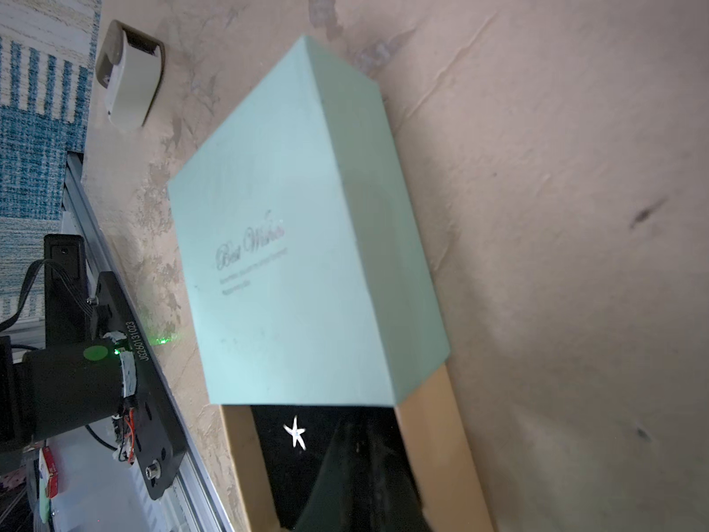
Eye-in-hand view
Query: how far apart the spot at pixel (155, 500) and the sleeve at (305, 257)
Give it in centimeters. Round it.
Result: The distance is about 29 cm.
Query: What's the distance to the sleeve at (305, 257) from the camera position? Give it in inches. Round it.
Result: Maybe 3 in.
